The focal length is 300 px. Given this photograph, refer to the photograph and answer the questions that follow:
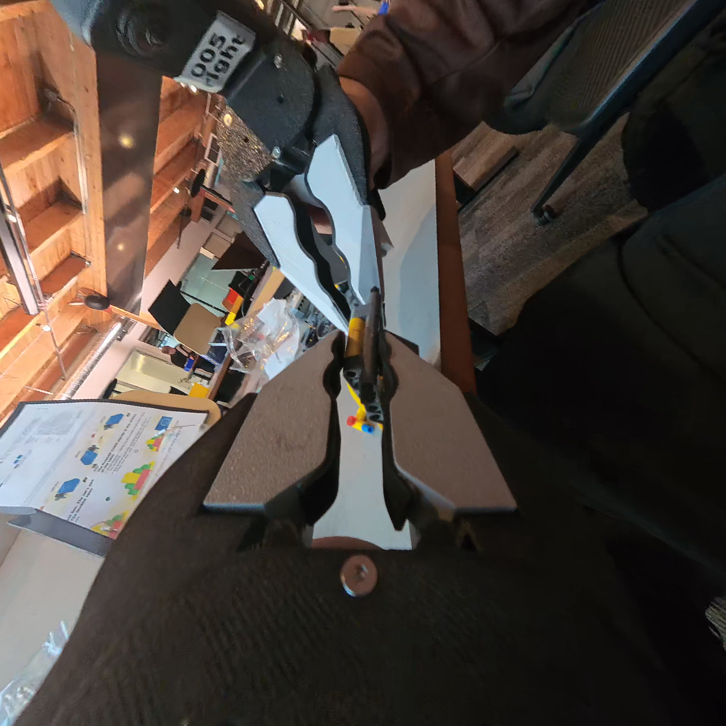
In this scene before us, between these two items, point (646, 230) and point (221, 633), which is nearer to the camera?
point (221, 633)

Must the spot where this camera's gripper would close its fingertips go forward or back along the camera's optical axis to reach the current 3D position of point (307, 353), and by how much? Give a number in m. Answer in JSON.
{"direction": "back", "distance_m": 0.038}

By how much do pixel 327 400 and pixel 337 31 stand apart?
11.047 ft

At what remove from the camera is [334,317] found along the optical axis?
0.586 ft

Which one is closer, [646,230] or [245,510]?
[245,510]

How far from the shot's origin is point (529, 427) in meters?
0.245

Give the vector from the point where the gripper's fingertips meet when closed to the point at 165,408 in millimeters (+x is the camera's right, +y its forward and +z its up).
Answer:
(-418, 492, -112)

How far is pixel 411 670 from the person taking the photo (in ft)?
0.133

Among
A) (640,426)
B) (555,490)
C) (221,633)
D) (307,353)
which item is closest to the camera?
(221,633)

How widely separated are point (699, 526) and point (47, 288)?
6.921 metres

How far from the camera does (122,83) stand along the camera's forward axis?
131.09 inches

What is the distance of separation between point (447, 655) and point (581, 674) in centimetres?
1.7

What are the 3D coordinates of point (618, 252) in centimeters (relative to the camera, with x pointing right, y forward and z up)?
(18.9, 22.6, 8.2)

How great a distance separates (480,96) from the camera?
22.7 cm

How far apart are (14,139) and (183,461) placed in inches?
208.86

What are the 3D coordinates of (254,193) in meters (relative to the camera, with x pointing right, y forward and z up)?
(-0.066, 0.185, 0.103)

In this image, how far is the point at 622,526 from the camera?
0.717 ft

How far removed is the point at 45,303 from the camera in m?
4.473

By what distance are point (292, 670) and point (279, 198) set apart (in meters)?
0.199

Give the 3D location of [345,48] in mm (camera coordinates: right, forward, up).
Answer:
(-133, 2358, 2437)

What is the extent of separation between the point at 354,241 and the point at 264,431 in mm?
118

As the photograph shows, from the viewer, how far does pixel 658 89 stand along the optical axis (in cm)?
43.5

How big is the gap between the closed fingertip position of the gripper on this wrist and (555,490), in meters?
0.105

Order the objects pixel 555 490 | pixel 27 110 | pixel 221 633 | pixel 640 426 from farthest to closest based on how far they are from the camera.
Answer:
pixel 27 110 > pixel 640 426 > pixel 555 490 > pixel 221 633

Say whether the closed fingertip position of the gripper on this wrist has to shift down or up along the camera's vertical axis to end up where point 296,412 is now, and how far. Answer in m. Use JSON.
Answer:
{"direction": "down", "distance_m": 0.029}

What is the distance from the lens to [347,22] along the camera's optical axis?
4.070 metres

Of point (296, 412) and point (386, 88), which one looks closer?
point (296, 412)
